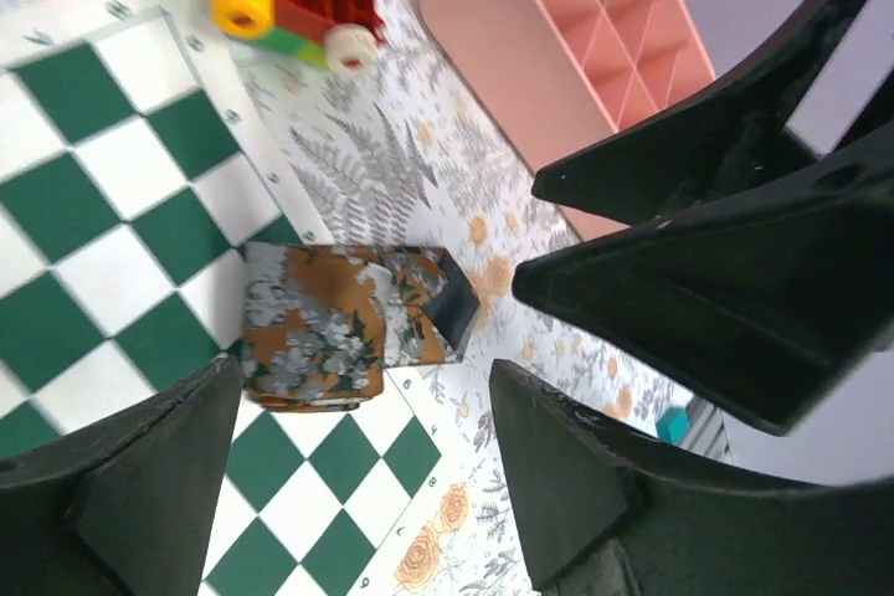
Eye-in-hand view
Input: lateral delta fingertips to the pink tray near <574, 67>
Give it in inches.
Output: Something like 5.4 in to the right.
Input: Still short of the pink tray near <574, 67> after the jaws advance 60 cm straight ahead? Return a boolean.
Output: False
